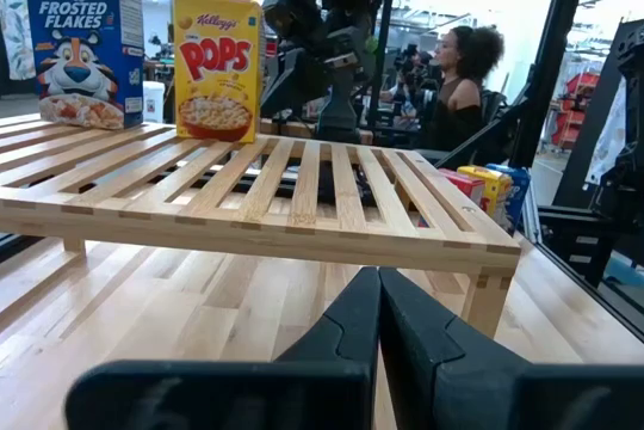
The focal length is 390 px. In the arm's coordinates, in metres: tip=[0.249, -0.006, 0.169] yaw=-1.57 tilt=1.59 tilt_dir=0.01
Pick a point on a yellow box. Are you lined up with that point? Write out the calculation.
Yellow box: pixel (217, 28)
Going straight down, the gripper lands: below the picture
Gap right in the picture ≈ -0.130 m
Gap up in the picture ≈ 0.261 m
Picture right, in the arm's axes = (cos(yaw), sin(yaw)) = (cos(-1.57), sin(-1.57)) = (0.001, -1.000)
Picture up, in the arm's axes = (-sin(yaw), cos(yaw)) = (1.000, 0.001)
Move = gap right × picture right + gap up × picture up = -0.130 × (0.001, -1.000) + 0.261 × (1.000, 0.001) = (0.261, 0.130) m
New position = tip + move = (0.249, -0.006) + (0.261, 0.130) = (0.510, 0.124) m
Distance to move = √(0.261² + 0.130²) = 0.292 m
Lined up (within 0.02 m)? 0.292 ≥ 0.02, so no
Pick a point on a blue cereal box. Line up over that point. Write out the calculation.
Blue cereal box: pixel (87, 37)
Going straight down, the gripper lands: below the picture
Gap right in the picture ≈ -0.240 m
Gap up in the picture ≈ 0.257 m
Picture right, in the arm's axes = (cos(yaw), sin(yaw)) = (cos(-1.57), sin(-1.57)) = (0.001, -1.000)
Picture up, in the arm's axes = (-sin(yaw), cos(yaw)) = (1.000, 0.001)
Move = gap right × picture right + gap up × picture up = -0.240 × (0.001, -1.000) + 0.257 × (1.000, 0.001) = (0.257, 0.240) m
New position = tip + move = (0.249, -0.006) + (0.257, 0.240) = (0.506, 0.234) m
Distance to move = √(0.257² + 0.240²) = 0.352 m
Lined up before moving (within 0.02 m)? 0.352 ≥ 0.02, so no
